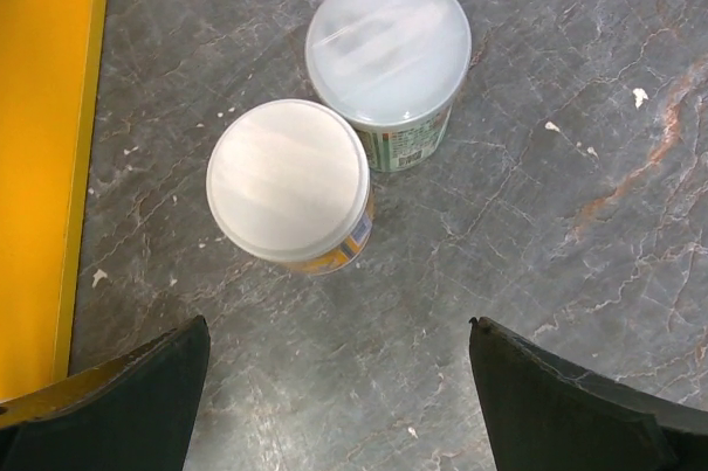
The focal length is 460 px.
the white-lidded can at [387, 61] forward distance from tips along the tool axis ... 0.10 metres.
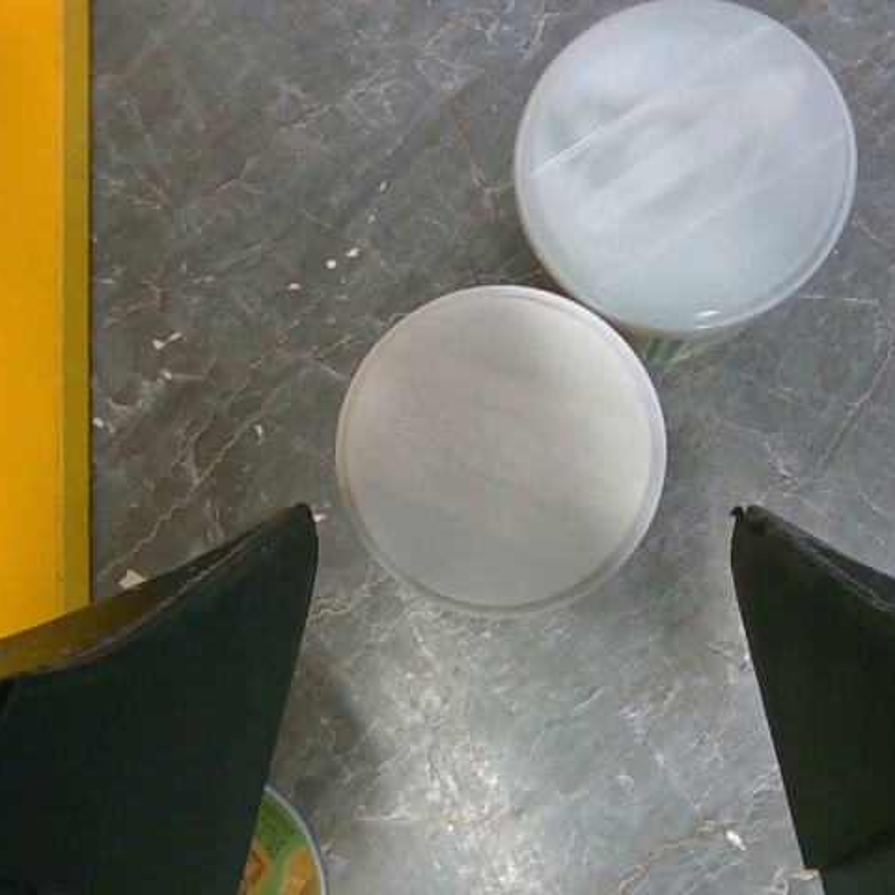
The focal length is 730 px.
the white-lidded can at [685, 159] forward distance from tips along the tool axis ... 0.05 metres.
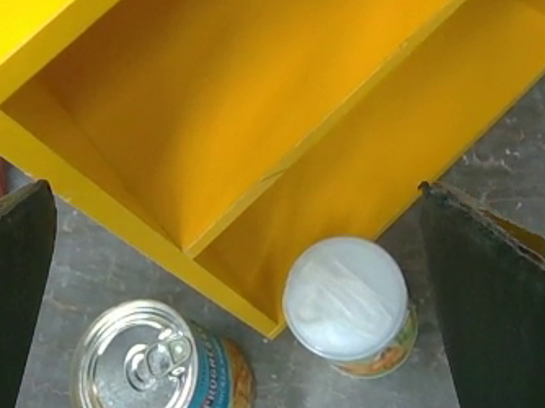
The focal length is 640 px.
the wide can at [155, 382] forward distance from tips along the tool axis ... 0.04 metres.
